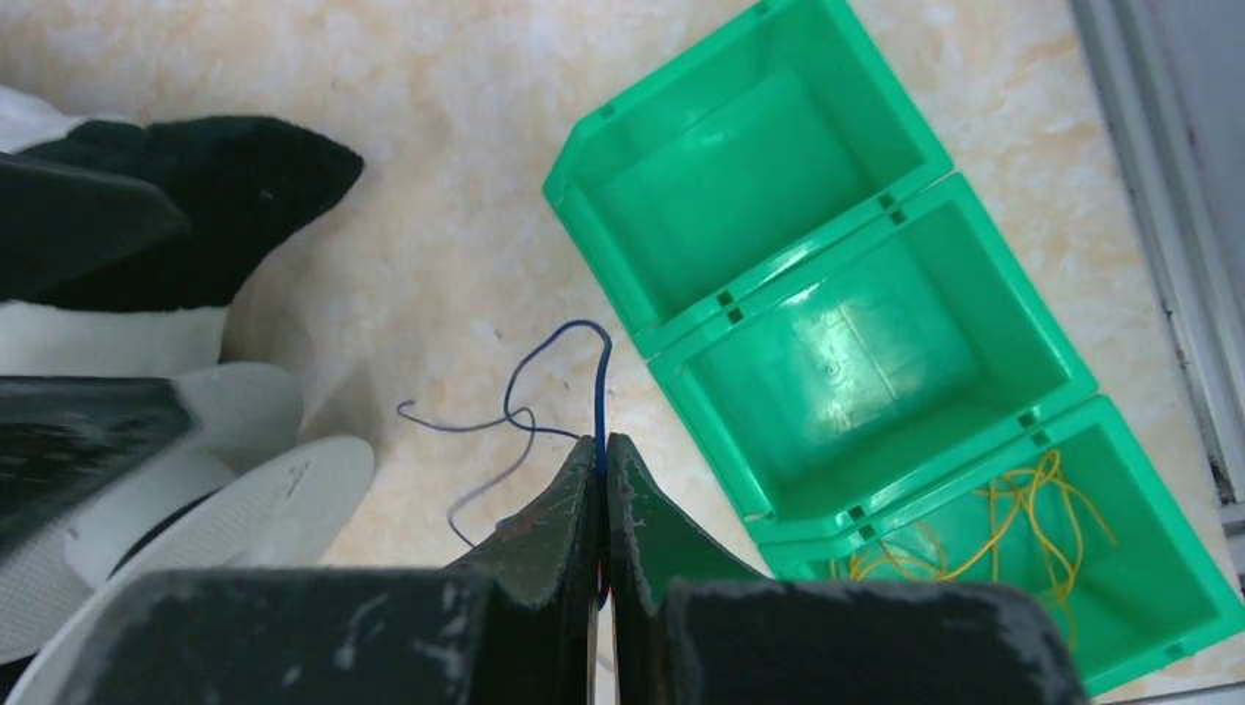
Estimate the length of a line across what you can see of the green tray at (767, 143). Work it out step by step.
True span ≈ 18.2 cm
Opposite edges: (583, 255), (888, 66)
Span in the image = √((888 − 583)² + (255 − 66)²) = 359 px
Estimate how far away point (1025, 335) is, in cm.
30.4
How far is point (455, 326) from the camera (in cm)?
42.1
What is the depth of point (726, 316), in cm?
31.3
